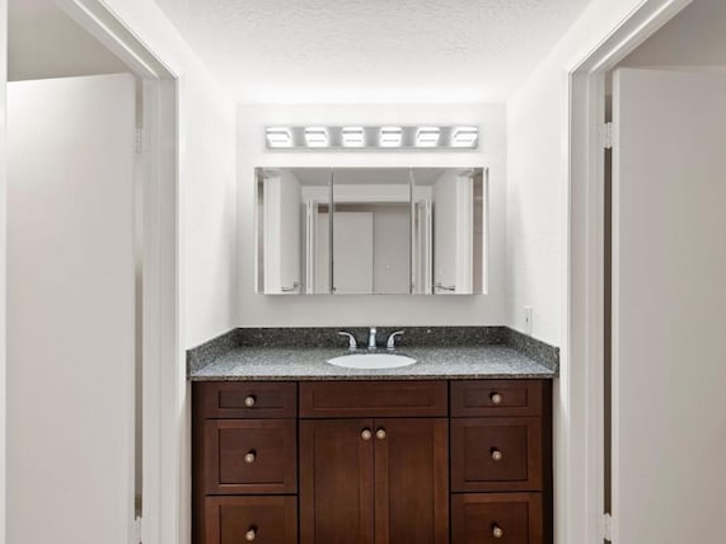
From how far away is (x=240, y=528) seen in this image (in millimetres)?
2067

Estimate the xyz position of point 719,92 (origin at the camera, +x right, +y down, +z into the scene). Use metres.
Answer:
(1.21, -0.61, 1.72)

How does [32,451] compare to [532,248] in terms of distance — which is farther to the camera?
[532,248]

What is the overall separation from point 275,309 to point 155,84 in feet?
4.18

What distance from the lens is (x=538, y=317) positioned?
225 cm

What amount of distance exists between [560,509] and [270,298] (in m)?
1.69

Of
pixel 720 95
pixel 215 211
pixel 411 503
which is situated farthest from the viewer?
pixel 215 211

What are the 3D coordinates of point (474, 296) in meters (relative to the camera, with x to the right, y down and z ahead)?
(0.61, 0.13, 2.78)

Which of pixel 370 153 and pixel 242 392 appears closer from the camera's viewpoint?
pixel 242 392

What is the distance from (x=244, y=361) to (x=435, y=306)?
41.6 inches

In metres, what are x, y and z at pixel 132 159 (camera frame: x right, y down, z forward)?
(-0.82, -0.40, 1.85)

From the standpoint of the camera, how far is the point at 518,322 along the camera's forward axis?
255 cm

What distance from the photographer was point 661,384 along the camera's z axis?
1728 mm

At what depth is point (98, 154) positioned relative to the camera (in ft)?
5.98

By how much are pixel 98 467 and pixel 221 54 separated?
1656 mm

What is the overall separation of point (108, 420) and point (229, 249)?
1071mm

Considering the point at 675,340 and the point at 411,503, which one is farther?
the point at 411,503

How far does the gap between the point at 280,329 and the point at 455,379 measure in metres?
1.07

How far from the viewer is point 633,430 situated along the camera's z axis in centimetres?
174

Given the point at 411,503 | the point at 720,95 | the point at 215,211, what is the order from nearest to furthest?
the point at 720,95
the point at 411,503
the point at 215,211

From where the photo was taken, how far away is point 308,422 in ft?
6.78

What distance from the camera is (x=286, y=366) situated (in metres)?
2.21

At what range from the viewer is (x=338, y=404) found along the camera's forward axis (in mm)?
2073
